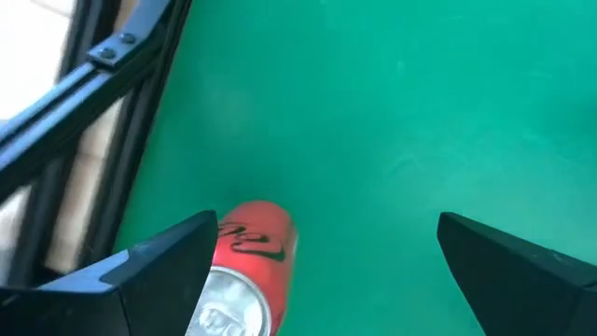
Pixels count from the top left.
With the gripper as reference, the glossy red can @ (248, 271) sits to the left.
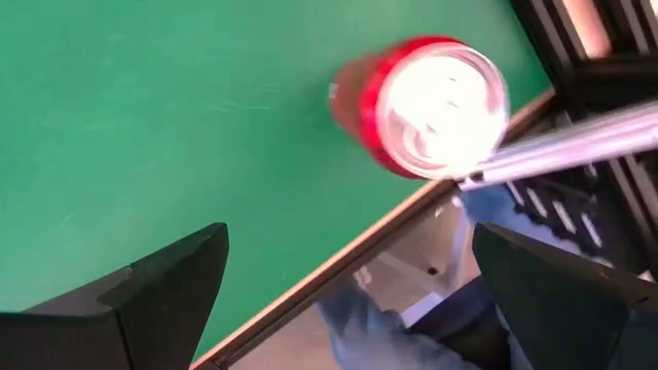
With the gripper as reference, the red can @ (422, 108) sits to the right.
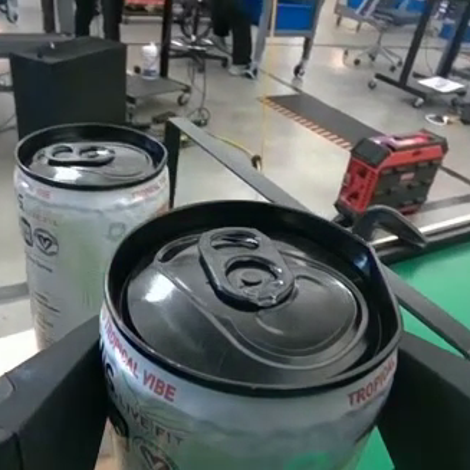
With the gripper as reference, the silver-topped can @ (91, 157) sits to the left.
